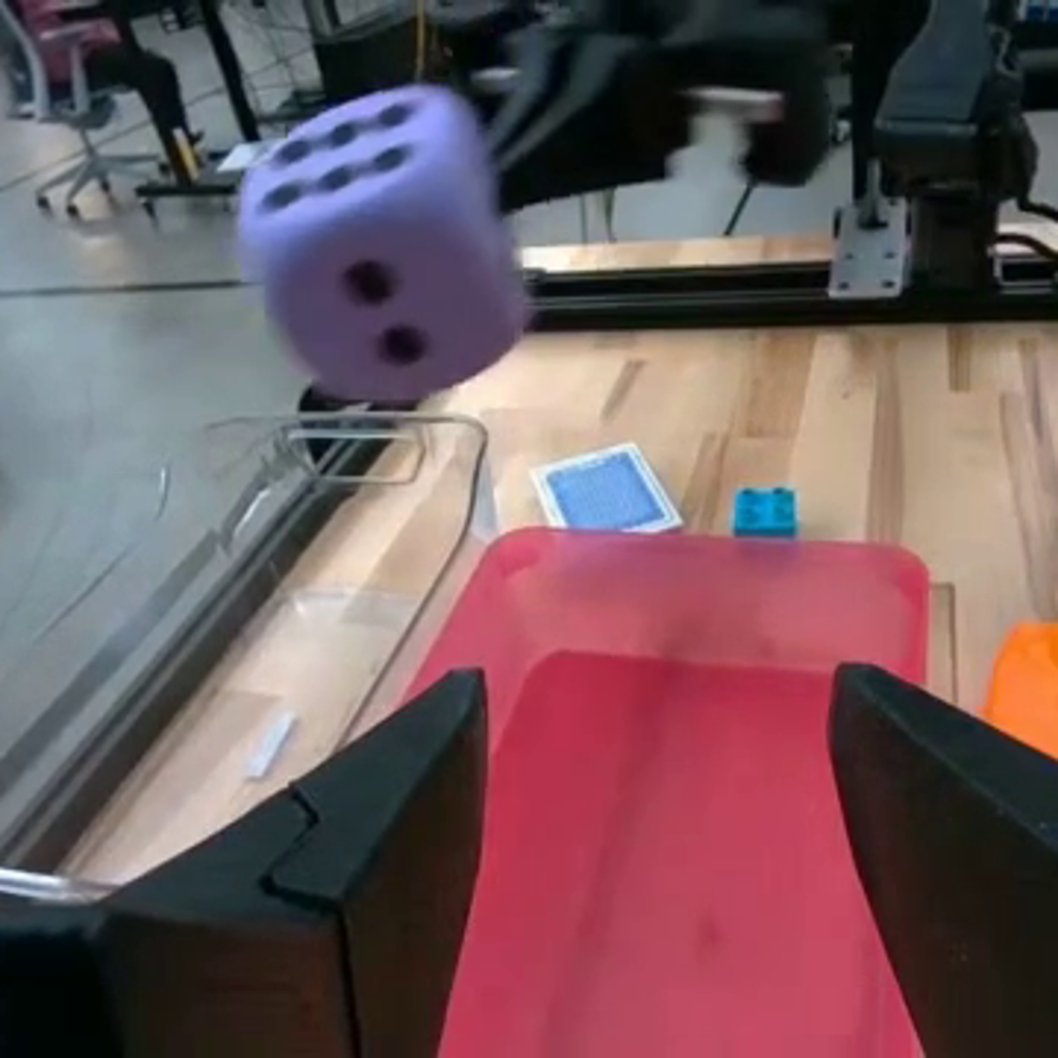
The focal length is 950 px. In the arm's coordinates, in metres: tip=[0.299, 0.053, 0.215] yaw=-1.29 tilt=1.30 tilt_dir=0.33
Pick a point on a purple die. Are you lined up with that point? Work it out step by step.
Purple die: pixel (383, 239)
Where the gripper would land if it went straight down: below the image
Gap right in the image ~ -0.073 m
Gap up in the image ~ 0.218 m
Image right, in the arm's axes = (cos(yaw), sin(yaw)) = (cos(-1.29), sin(-1.29)) = (0.277, -0.961)
Image up, in the arm's axes = (-sin(yaw), cos(yaw)) = (0.961, 0.277)
Move = gap right * image right + gap up * image up = -0.073 * (0.277, -0.961) + 0.218 * (0.961, 0.277) = (0.189, 0.131) m
Goal = tip + move = (0.299, 0.053) + (0.189, 0.131) = (0.488, 0.184) m
Length of the move = sqrt(0.189**2 + 0.131**2) = 0.230 m
Lined up (within 0.02 m)? 0.230 >= 0.02, so no
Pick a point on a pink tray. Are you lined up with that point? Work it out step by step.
Pink tray: pixel (656, 794)
Where the gripper would land if it went straight down: below the image
Gap right in the image ~ -0.018 m
Gap up in the image ~ 0.172 m
Image right, in the arm's axes = (cos(yaw), sin(yaw)) = (cos(-1.29), sin(-1.29)) = (0.277, -0.961)
Image up, in the arm's axes = (-sin(yaw), cos(yaw)) = (0.961, 0.277)
Move = gap right * image right + gap up * image up = -0.018 * (0.277, -0.961) + 0.172 * (0.961, 0.277) = (0.160, 0.065) m
Goal = tip + move = (0.299, 0.053) + (0.160, 0.065) = (0.459, 0.118) m
Length of the move = sqrt(0.160**2 + 0.065**2) = 0.173 m
Lined up (within 0.02 m)? 0.173 >= 0.02, so no
